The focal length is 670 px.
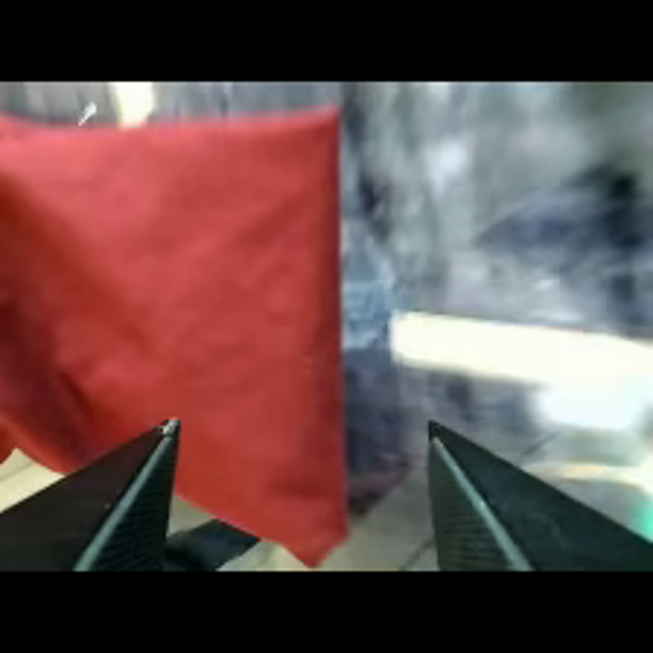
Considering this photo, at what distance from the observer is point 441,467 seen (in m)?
0.150

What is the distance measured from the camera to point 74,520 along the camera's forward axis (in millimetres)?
109

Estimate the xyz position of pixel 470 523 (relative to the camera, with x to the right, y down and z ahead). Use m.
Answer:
(0.037, 0.032, 0.134)

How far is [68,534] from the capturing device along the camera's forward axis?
10.5 cm

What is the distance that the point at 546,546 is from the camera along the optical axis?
0.346 ft

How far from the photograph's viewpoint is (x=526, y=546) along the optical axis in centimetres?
11.1

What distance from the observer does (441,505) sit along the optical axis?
5.98 inches

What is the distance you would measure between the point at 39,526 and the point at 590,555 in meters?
0.086

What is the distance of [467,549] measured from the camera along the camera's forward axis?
137 millimetres

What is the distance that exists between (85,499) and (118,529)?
1.1cm

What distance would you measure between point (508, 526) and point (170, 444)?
7.6cm

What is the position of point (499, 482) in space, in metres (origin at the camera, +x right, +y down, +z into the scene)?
(0.041, 0.023, 0.128)

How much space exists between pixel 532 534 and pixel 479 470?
0.98 inches

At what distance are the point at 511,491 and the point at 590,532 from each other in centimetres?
1.7

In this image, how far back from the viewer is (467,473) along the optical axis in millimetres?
135

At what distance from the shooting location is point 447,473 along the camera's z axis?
0.478 feet

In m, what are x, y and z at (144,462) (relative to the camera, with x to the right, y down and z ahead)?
(-0.029, 0.020, 0.138)

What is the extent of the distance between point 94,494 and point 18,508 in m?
0.013
